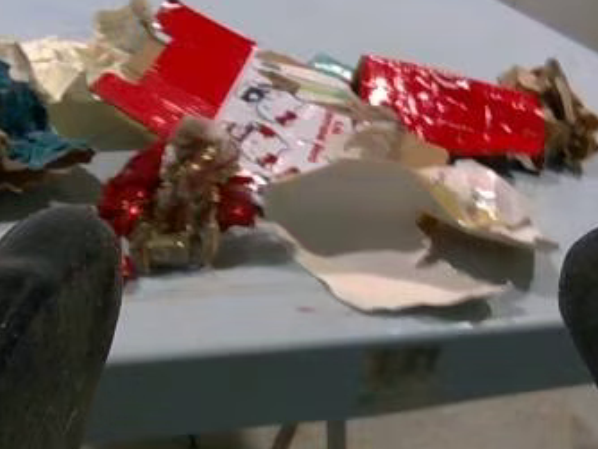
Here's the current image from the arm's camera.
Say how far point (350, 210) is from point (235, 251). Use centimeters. 5.3
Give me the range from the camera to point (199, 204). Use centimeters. 29.5
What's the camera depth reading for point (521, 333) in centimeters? 30.2
